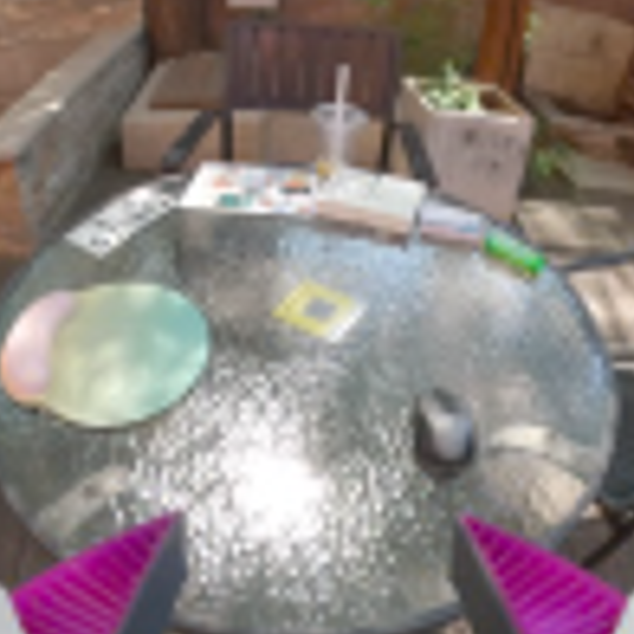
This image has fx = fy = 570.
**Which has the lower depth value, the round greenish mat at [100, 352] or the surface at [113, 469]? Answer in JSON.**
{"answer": "surface at [113, 469]"}

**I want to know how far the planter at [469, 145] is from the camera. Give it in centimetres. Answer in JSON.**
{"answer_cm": 198.4}

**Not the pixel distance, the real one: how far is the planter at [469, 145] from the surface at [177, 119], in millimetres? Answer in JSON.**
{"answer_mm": 1279}

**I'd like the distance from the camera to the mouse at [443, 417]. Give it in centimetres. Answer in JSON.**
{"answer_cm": 53.3}

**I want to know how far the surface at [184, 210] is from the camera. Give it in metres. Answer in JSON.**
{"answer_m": 0.849}

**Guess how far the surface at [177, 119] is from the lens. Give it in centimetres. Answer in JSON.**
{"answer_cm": 238.7}

